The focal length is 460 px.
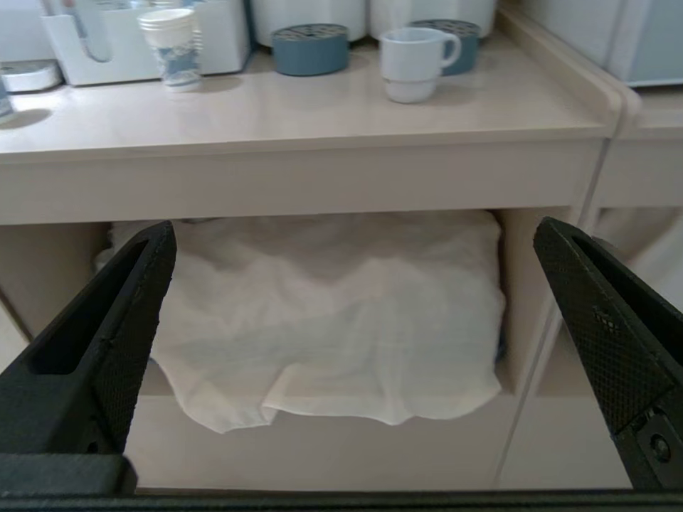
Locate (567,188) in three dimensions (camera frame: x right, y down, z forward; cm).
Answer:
(26.7, -8.0, 56.0)

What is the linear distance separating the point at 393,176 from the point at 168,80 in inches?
14.43

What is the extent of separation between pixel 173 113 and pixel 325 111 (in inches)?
8.01

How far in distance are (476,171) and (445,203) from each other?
0.053 m

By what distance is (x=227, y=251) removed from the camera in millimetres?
844

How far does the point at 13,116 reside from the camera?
2.032 feet

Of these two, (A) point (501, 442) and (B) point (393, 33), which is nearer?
(B) point (393, 33)

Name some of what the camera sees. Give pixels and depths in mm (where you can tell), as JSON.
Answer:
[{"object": "round grey drip tray", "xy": [457, 32]}, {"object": "cup", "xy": [414, 60], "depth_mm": 547}, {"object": "mini fridge", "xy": [681, 35], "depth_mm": 527}, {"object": "white cloth", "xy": [325, 321], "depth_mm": 810}]

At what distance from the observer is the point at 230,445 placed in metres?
0.936

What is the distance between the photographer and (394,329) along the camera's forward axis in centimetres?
79.9

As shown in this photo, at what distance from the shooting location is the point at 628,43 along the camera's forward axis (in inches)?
21.21

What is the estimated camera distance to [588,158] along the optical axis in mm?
534

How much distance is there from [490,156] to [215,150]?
1.025 ft

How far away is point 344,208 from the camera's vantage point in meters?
0.582

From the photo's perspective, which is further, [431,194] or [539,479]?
[539,479]

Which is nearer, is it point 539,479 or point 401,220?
point 401,220

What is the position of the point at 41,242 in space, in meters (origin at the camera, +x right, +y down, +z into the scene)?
(-0.513, -0.024, 0.769)

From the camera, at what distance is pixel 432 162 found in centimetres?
53.6
